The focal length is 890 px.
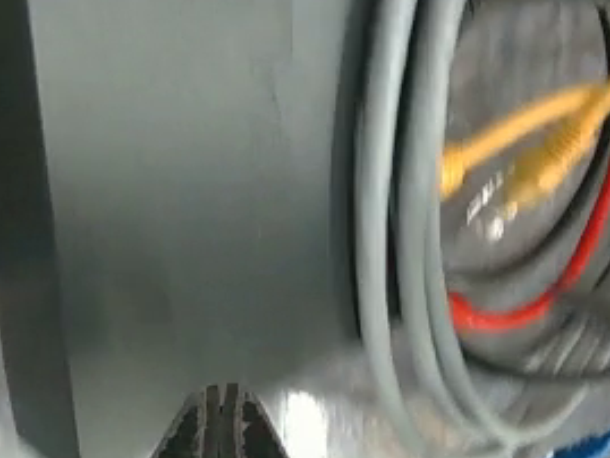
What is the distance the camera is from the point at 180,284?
162 mm

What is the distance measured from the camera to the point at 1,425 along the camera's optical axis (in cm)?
17.3

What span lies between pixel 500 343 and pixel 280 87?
0.674 feet

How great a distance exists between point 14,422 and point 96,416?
0.03m

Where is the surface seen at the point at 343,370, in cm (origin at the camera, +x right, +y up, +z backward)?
(1.1, -4.3, -26.8)

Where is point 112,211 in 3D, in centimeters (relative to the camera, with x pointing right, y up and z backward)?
(-3.2, 0.3, -14.5)

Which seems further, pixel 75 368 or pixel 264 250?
pixel 264 250

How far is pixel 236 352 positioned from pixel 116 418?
31mm

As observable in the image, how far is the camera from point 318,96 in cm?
17.6

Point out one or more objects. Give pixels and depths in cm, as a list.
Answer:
- switch (150, 21): 13.9 cm

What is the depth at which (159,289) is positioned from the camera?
0.16 meters

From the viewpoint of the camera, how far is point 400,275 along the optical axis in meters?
0.21

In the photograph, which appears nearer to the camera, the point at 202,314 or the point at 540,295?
the point at 202,314

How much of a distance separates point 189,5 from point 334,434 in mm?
166

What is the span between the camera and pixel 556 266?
1.208 feet

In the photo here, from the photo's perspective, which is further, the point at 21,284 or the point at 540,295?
the point at 540,295

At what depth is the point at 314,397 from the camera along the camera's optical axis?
0.26 metres

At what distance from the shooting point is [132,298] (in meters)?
0.15
